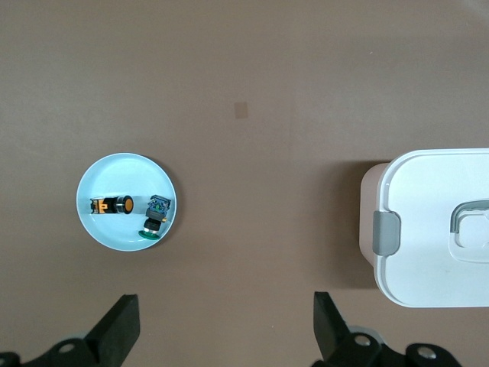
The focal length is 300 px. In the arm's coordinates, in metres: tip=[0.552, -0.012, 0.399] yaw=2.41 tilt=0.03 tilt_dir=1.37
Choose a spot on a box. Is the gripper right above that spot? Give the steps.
Box: pixel (435, 229)
Going straight down, the gripper lands at: (238, 194)
Offset right in the picture ≈ 0.288 m
Offset up in the picture ≈ -0.037 m
Picture right, in the arm's axes = (cos(yaw), sin(yaw)) = (cos(2.41), sin(2.41)) = (-0.744, 0.668)
Picture up, in the arm's axes = (-sin(yaw), cos(yaw)) = (-0.668, -0.744)
Move = offset right × picture right + offset up × picture up = 0.288 × (-0.744, 0.668) + (-0.037) × (-0.668, -0.744) = (-0.190, 0.220) m
Target = tip + move = (0.552, -0.012) + (-0.190, 0.220) = (0.362, 0.208) m
Distance to move = √((-0.190)² + 0.220²) = 0.291 m
Lined up (within 0.02 m)? 0.291 ≥ 0.02, so no
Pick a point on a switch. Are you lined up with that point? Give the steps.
Switch: pixel (114, 206)
Going straight down, the gripper lands at: (238, 194)
Offset right in the picture ≈ -0.224 m
Offset up in the picture ≈ -0.010 m
Picture right, in the arm's axes = (cos(yaw), sin(yaw)) = (cos(2.41), sin(2.41)) = (-0.744, 0.668)
Picture up, in the arm's axes = (-sin(yaw), cos(yaw)) = (-0.668, -0.744)
Move = offset right × picture right + offset up × picture up = -0.224 × (-0.744, 0.668) + (-0.010) × (-0.668, -0.744) = (0.173, -0.142) m
Target = tip + move = (0.552, -0.012) + (0.173, -0.142) = (0.725, -0.154) m
Distance to move = √(0.173² + (-0.142)²) = 0.224 m
Lined up (within 0.02 m)? 0.224 ≥ 0.02, so no
